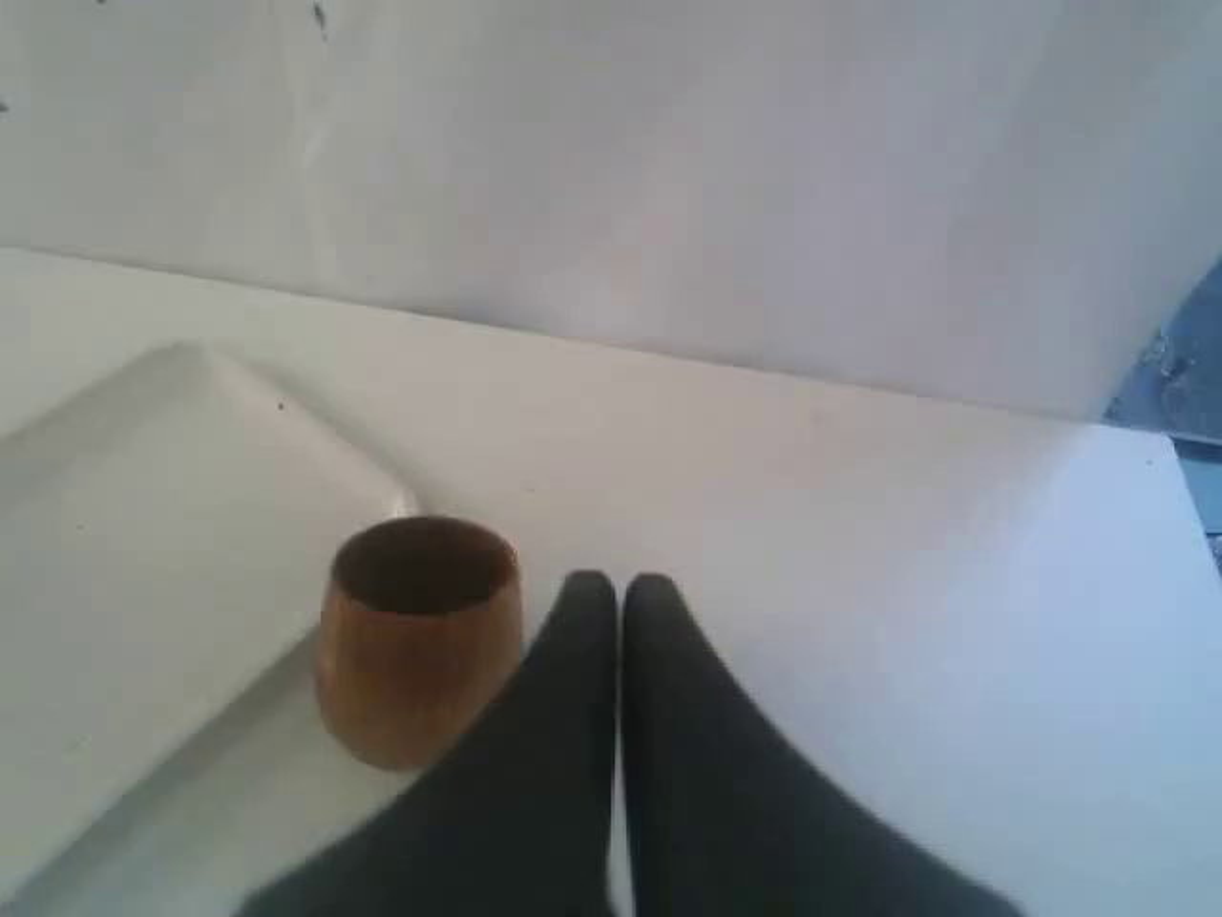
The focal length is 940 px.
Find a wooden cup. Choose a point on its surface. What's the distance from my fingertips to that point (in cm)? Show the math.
Where the fingertips would meet: pixel (620, 681), depth ≈ 12.0 cm
Wooden cup: pixel (422, 610), depth ≈ 34.4 cm
Ahead = object depth - fingertip depth = 34.4 - 12.0 = 22.4 cm
Right of the fingertips ≈ -6.9 cm
Down from the fingertips ≈ 3.7 cm
Distance = √(ahead² + right² + down²) = √(22.4² + (-6.9)² + 3.7²) = 23.7 cm
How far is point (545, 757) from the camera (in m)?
0.08
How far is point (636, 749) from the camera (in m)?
0.09
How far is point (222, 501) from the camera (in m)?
0.43
